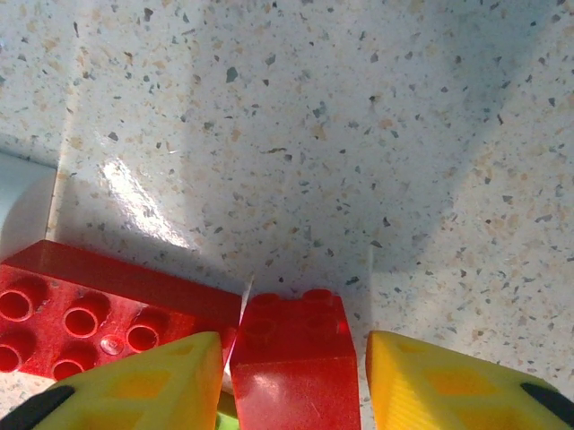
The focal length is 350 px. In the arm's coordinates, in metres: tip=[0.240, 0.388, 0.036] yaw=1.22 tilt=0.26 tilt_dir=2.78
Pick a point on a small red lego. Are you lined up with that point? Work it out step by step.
Small red lego: pixel (291, 358)
Spot straight below the gripper: (293, 348)
Gap right in the image: about -0.001 m
Gap up in the image: about 0.002 m
Image right, in the arm's axes = (cos(yaw), sin(yaw)) = (cos(1.22), sin(1.22)) = (0.344, 0.939)
Image up, in the arm's axes = (-sin(yaw), cos(yaw)) = (-0.939, 0.344)
Move = gap right * image right + gap up * image up = -0.001 * (0.344, 0.939) + 0.002 * (-0.939, 0.344) = (-0.002, 0.000) m
Target = tip + move = (0.240, 0.388) + (-0.002, 0.000) = (0.238, 0.388) m
Distance to move = sqrt((-0.002)^2 + 0.000^2) = 0.002 m
Lined up (within 0.02 m)? 0.002 < 0.02, so yes
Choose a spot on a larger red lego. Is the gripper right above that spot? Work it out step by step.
Larger red lego: pixel (82, 313)
Spot straight below the gripper: (293, 348)
Gap right in the image: about -0.060 m
Gap up in the image: about 0.007 m
Image right, in the arm's axes = (cos(yaw), sin(yaw)) = (cos(1.22), sin(1.22)) = (0.344, 0.939)
Image up, in the arm's axes = (-sin(yaw), cos(yaw)) = (-0.939, 0.344)
Move = gap right * image right + gap up * image up = -0.060 * (0.344, 0.939) + 0.007 * (-0.939, 0.344) = (-0.027, -0.054) m
Target = tip + move = (0.240, 0.388) + (-0.027, -0.054) = (0.213, 0.334) m
Distance to move = sqrt((-0.027)^2 + (-0.054)^2) = 0.060 m
Lined up (within 0.02 m)? 0.060 >= 0.02, so no
